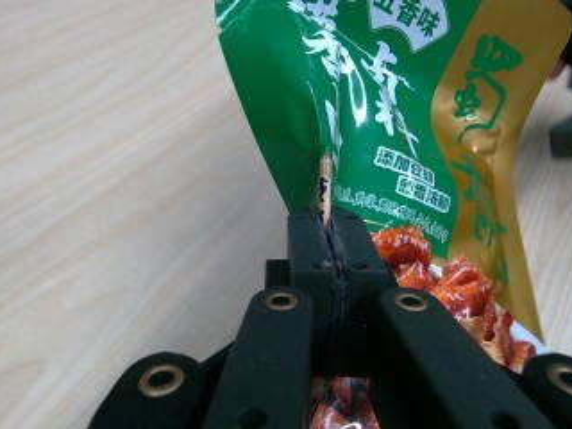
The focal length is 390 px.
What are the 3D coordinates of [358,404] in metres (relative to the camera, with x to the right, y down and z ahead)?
(0.017, 0.044, 0.089)

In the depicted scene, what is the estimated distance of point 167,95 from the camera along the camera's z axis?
27.0cm

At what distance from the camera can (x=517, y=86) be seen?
0.165m

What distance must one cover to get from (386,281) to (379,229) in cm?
5.8

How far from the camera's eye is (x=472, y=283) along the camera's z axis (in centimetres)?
13.8

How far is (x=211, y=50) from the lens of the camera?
0.308m

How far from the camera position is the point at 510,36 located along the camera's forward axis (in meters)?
0.153

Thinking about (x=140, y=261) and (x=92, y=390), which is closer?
(x=92, y=390)

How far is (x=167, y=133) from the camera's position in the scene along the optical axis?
25.0cm

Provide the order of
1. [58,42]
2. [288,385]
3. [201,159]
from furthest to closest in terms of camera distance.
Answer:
[58,42] → [201,159] → [288,385]

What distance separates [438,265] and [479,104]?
72mm

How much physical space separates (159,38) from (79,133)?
0.117 m

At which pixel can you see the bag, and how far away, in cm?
[410, 117], 14.8 cm

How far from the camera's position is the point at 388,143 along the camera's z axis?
13.8 cm

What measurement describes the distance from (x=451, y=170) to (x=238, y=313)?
11.5 cm

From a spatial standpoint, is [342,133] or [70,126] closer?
[342,133]

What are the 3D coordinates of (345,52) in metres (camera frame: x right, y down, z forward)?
(0.020, -0.055, 0.130)

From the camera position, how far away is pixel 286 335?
62 mm
